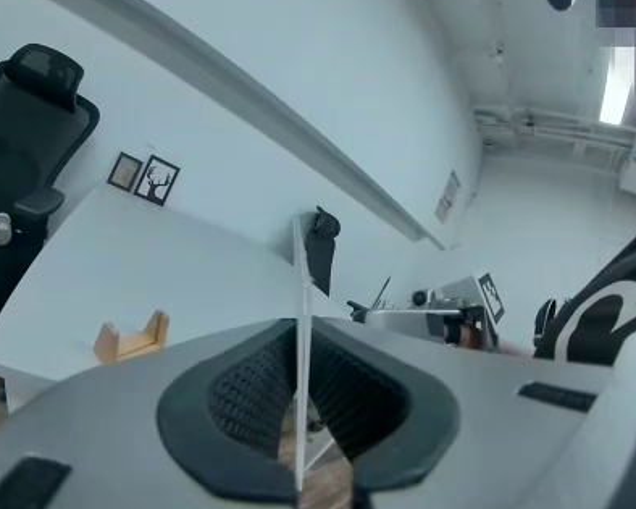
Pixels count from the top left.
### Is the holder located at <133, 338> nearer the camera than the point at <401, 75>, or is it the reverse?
holder located at <133, 338>

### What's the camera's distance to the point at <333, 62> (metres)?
1.000

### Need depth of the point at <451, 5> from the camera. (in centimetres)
114.7

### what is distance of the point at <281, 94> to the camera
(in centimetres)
92.2

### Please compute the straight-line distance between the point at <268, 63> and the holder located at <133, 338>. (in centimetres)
107.9

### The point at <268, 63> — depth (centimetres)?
82.6

